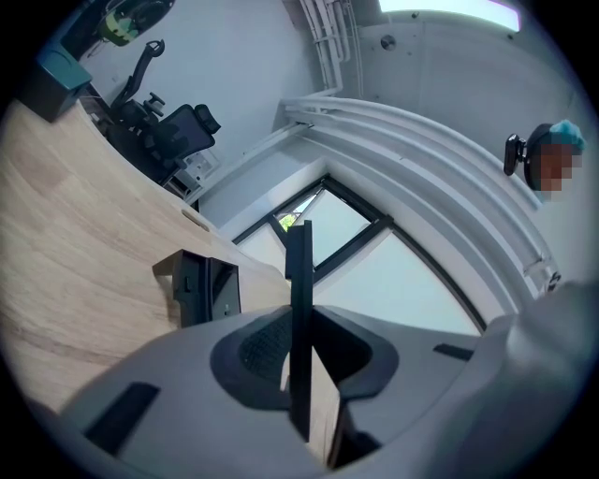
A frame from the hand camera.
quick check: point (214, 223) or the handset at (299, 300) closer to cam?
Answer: It's the handset at (299, 300).
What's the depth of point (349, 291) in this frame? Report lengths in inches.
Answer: Looks like 42.4in.
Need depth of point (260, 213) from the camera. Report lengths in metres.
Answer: 1.510m from the camera.
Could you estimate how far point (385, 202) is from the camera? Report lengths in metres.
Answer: The camera is 1.097m from point (385, 202).
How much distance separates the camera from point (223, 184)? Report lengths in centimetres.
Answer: The camera is 179.6cm from point (223, 184).
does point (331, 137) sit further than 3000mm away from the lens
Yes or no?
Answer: No.
